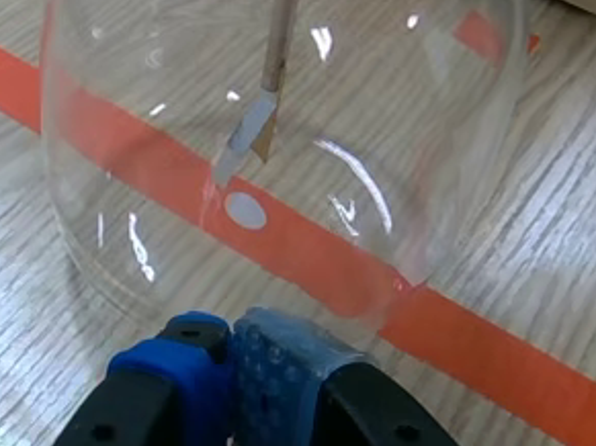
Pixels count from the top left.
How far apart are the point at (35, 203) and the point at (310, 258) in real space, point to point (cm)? roughly 7.5cm
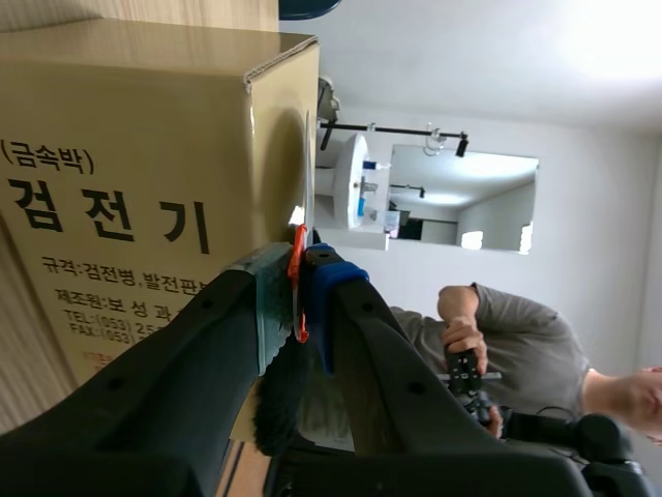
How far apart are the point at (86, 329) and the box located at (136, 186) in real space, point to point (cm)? roughly 8.2cm
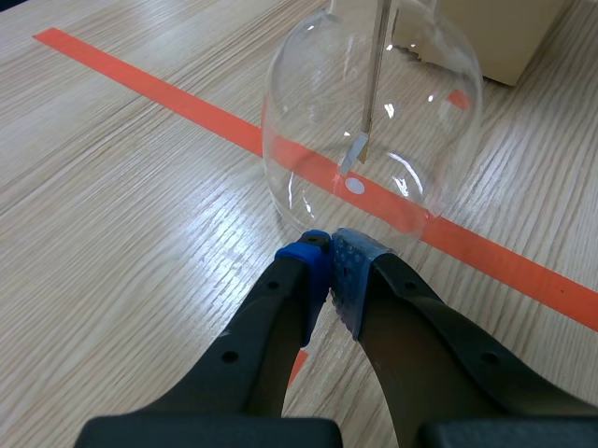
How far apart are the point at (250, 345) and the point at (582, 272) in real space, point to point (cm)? roughly 17.5cm
